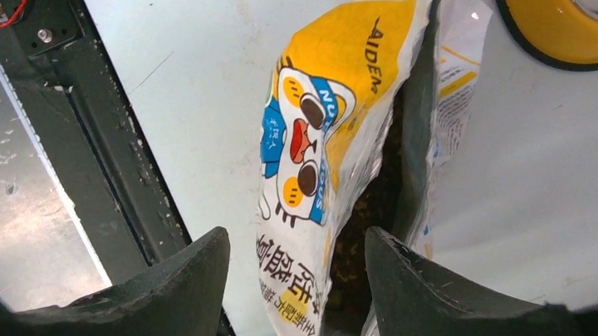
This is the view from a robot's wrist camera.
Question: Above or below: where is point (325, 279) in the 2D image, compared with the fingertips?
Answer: Below

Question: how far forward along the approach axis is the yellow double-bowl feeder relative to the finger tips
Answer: 267 millimetres

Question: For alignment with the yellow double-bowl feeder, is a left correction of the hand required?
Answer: No

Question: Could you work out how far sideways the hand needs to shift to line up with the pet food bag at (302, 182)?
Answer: 5 millimetres to the right

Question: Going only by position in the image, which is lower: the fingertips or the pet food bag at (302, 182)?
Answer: The fingertips

